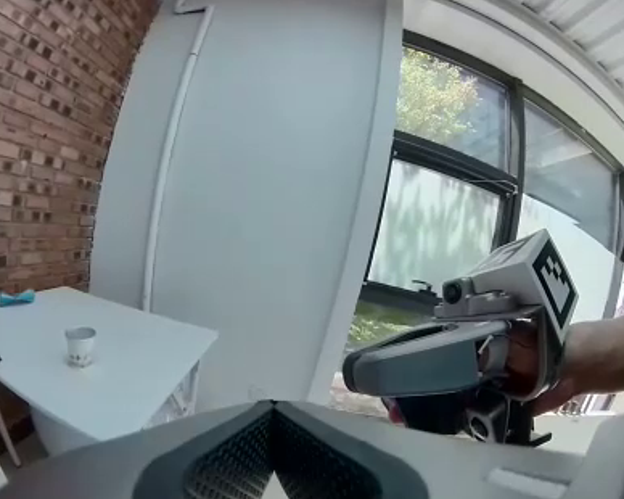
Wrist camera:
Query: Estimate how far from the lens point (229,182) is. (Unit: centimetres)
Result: 102.9 centimetres.
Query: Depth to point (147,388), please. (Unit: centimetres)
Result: 39.2 centimetres.
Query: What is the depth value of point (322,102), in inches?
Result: 41.3 inches.
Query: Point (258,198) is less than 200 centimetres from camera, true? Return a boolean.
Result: True
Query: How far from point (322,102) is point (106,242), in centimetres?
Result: 125.8 centimetres.
